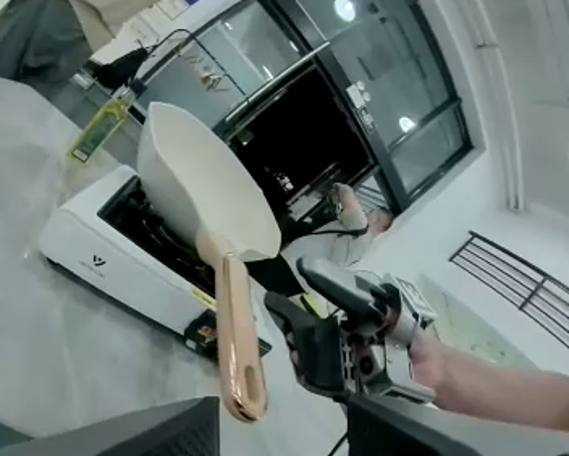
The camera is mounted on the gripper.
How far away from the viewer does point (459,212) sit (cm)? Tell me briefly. The camera is separated from point (459,212) by 337.5 cm.
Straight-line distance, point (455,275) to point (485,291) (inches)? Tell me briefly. Measured point to point, point (455,275) and point (485,291) are 20.9 in apart.
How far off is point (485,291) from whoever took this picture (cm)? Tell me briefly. In this image, the depth of point (485,291) is roughly 279.1 cm.
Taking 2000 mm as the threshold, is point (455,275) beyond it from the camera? yes
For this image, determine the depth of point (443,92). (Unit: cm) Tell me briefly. Relative to the camera, point (443,92) sits at a depth of 316.3 cm.
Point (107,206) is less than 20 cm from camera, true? no
